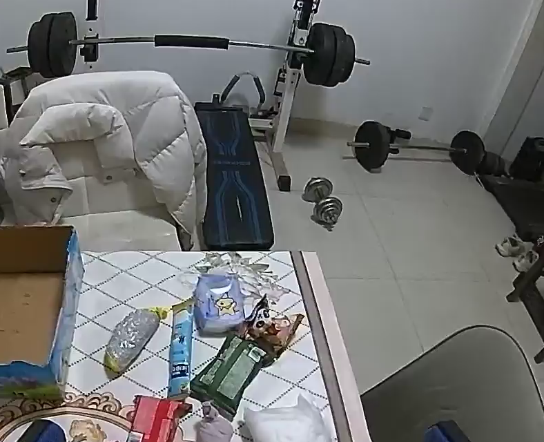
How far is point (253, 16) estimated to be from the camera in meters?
2.061

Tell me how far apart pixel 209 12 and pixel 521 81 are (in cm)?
203.6

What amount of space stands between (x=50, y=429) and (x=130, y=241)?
1135 mm

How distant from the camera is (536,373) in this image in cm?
160.0

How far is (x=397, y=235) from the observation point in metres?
2.090

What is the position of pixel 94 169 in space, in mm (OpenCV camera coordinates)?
(-500, -162, 1147)

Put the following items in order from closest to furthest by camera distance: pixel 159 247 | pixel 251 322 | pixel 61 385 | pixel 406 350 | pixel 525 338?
pixel 61 385 < pixel 251 322 < pixel 159 247 < pixel 406 350 < pixel 525 338

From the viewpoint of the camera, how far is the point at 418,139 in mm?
2795

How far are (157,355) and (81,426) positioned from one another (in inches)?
6.35

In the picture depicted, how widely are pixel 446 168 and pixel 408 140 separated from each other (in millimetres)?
320

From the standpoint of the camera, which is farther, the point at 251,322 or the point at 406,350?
the point at 406,350

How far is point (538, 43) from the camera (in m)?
2.246

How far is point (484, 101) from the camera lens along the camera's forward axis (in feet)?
8.673

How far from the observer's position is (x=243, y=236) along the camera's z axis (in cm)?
172.6

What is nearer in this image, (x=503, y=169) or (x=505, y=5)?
(x=505, y=5)

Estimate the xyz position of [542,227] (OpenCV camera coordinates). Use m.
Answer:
(1.746, -0.037, 2.360)

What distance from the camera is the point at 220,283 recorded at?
2.304 feet

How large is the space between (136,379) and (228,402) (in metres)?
0.143

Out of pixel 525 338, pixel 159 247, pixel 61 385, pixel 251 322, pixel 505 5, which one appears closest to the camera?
pixel 61 385

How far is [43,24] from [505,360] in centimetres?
200.5

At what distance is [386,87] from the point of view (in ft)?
8.216

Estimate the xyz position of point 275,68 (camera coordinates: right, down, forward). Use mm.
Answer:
(30, -852, 2274)

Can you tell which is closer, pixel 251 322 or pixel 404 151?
pixel 251 322
